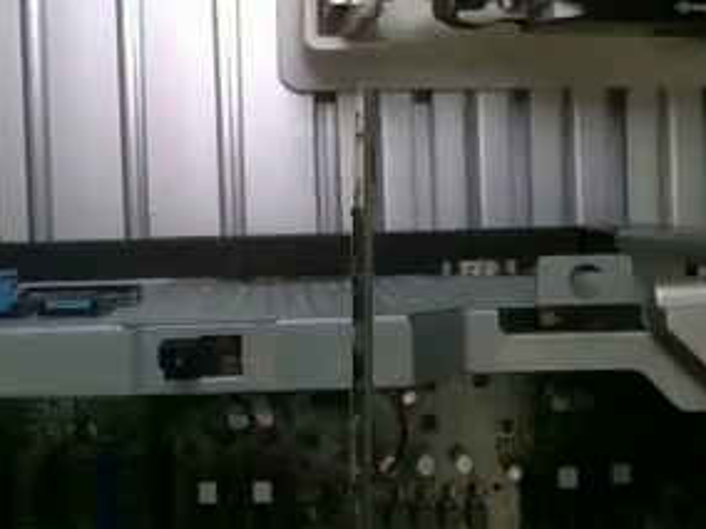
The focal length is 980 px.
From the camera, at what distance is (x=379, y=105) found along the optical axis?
0.404m

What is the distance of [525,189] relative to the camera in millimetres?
410

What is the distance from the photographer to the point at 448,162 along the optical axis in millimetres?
407

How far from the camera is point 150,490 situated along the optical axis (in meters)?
0.384

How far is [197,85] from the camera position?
15.61 inches

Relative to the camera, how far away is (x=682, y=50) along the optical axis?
1.306ft

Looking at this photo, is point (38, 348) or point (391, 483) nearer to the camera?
point (38, 348)

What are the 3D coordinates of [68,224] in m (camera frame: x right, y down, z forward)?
(-0.116, -0.016, 0.393)

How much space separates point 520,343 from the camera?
0.829ft

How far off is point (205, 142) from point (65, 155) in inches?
2.24

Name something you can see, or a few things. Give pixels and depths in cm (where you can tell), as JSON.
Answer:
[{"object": "dark card", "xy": [622, 3], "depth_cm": 32.5}, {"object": "ram", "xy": [361, 343]}]

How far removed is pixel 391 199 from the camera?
405mm

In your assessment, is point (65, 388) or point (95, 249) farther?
point (95, 249)

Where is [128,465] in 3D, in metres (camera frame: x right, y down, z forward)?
(-0.089, 0.079, 0.383)

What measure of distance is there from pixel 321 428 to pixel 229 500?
0.046 meters

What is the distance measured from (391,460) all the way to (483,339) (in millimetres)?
148

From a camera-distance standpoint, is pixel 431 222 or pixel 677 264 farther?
pixel 431 222

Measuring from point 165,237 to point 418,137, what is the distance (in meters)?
0.112
